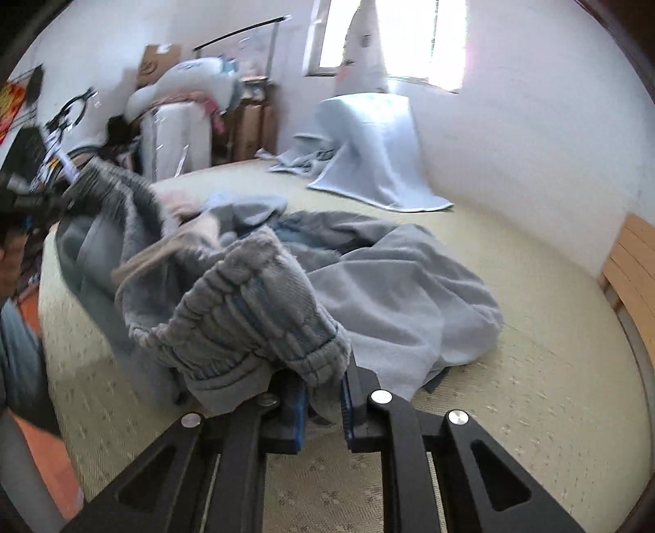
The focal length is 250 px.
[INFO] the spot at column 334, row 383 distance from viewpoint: 8.9 cm.
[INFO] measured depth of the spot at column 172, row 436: 5.3 cm.
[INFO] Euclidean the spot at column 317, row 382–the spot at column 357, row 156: 99.4 cm.
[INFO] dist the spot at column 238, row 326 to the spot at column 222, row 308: 0.9 cm.
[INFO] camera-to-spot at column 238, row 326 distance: 8.7 cm.
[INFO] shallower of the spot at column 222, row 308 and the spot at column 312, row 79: The spot at column 222, row 308.
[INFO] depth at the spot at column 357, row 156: 91.0 cm.
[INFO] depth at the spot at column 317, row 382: 8.7 cm.
